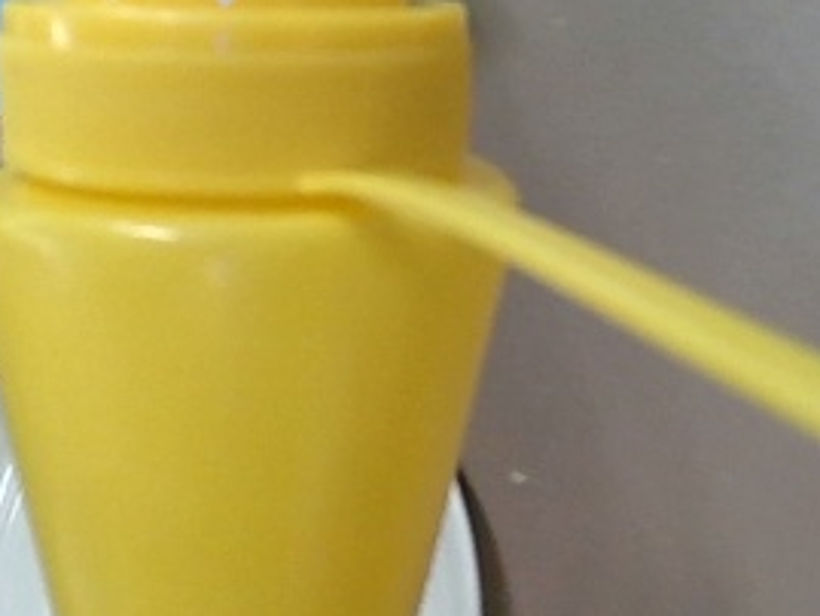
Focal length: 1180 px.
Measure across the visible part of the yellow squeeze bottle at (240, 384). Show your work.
Real size ≈ 4.2 cm
Opposite edges: (12, 438), (490, 326)
Apparent size = √((490 - 12)² + (438 - 326)²) = 491 px
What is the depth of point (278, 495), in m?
0.093
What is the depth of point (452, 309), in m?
0.094
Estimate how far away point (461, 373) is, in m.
0.100
